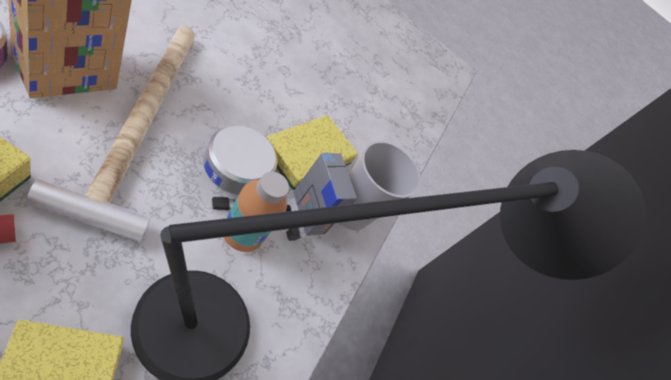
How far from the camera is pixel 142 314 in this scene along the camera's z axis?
1.546 ft

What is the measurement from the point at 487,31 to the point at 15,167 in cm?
241.8

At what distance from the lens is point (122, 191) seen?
0.55m

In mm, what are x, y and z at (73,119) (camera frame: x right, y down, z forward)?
(-293, -79, 566)

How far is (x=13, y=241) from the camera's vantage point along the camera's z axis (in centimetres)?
46.3

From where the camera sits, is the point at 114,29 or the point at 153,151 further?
the point at 153,151

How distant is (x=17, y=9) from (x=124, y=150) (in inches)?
6.59

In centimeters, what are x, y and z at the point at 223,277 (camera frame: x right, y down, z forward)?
(-12.1, 9.5, 54.6)

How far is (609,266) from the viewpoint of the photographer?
0.47 m

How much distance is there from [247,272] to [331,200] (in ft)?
0.41

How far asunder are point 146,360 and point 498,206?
61.40 inches

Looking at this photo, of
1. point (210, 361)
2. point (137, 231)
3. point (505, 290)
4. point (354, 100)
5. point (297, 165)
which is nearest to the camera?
point (210, 361)

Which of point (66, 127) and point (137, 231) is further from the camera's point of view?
point (66, 127)

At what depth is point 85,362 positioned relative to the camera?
1.387 feet

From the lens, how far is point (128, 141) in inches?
21.76

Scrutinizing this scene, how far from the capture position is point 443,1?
2.47 m

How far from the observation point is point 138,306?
476 mm
